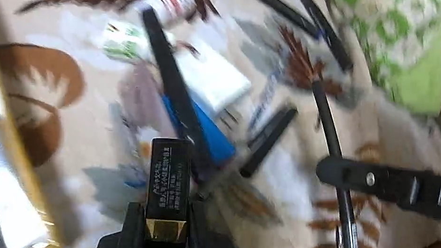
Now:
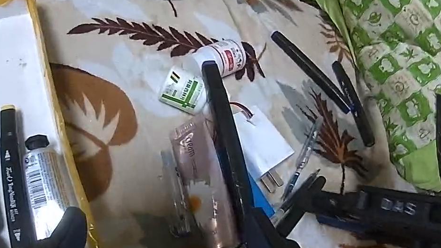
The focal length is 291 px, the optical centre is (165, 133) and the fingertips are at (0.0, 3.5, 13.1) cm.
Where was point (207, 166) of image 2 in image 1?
[154, 113]
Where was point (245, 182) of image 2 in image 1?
[194, 124]
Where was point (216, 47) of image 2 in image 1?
out of view
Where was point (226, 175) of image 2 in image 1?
[173, 119]
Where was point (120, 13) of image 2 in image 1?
out of view
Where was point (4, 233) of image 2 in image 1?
out of view
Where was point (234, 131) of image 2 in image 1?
[178, 74]
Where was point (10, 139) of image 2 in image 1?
out of view
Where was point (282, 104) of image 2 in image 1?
[241, 40]
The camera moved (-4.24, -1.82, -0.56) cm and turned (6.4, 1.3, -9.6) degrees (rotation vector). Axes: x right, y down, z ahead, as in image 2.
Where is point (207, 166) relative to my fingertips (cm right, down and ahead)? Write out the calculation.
In image 1: (154, 113)
Lens distortion: small
Without the rotation = (154, 113) rotated by (-6.4, -1.3, 9.6) degrees = (148, 143)
Shift in x = 148 - 207 = -59 px
Pixels from centre = 148 - 165 = -17 px
Depth = (focal length * move right - pixels from centre * move ahead) / shift = (291 * (-4.24) - (-17) * (-0.56)) / (-59) = (-1233.84 - 9.52) / (-59) = -1243.36 / (-59) = 21.1 cm
Right of the camera = (x - centre x) * depth / focal length = (207 - 165) * 21.1 / 291 = 3.0 cm
Down from the camera = (y - centre y) * depth / focal length = (166 - 133) * 21.1 / 291 = 2.4 cm
From the fingertips = (right, down, depth) - fingertips = (3.0, 2.4, 21.1) - (0.0, 3.5, 13.1) = (3.0, -1.1, 8.0) cm
Is that point where the fingertips would close? no
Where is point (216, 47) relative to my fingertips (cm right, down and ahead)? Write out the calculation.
In image 1: out of view, so can't triangulate
Depth by eye ≈ 26.9 cm
Right of the camera ≈ 4.9 cm
Down from the camera ≈ -8.3 cm
From the fingertips = (right, down, depth) - fingertips = (4.9, -8.3, 26.9) - (0.0, 3.5, 13.1) = (4.9, -11.8, 13.8) cm
Is that point where the fingertips would close? no
